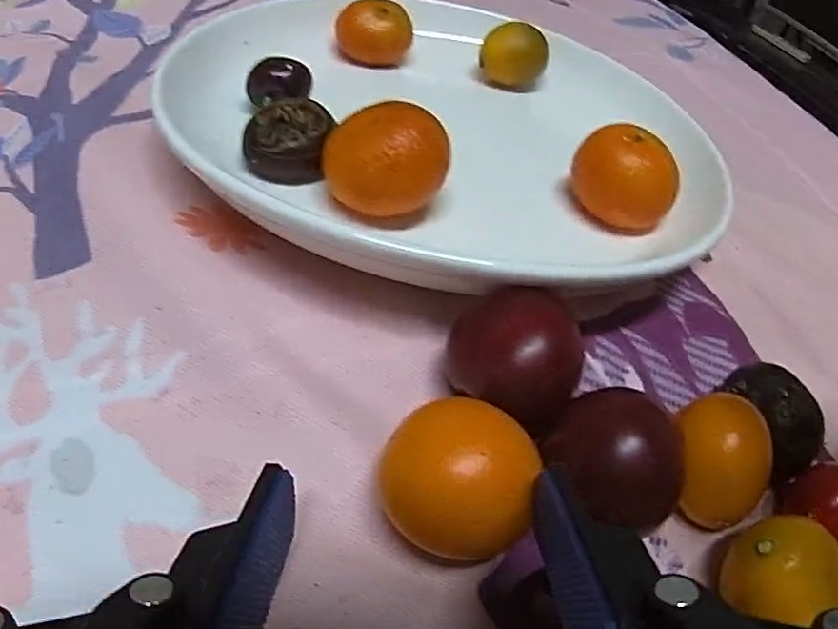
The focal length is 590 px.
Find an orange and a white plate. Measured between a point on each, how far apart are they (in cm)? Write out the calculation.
Orange: pixel (459, 466), depth ≈ 12.0 cm
White plate: pixel (502, 221), depth ≈ 21.8 cm
Difference across the image ≈ 7.5 cm
Depth difference = 21.8 - 12.0 = 9.8 cm
Distance = √(difference across the image² + depth difference²) = √(7.5² + 9.8²) = 12.3 cm
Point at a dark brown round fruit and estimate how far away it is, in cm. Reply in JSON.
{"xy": [612, 440], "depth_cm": 12.9}
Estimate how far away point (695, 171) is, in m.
0.245
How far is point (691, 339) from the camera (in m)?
0.204
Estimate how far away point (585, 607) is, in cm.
8.1
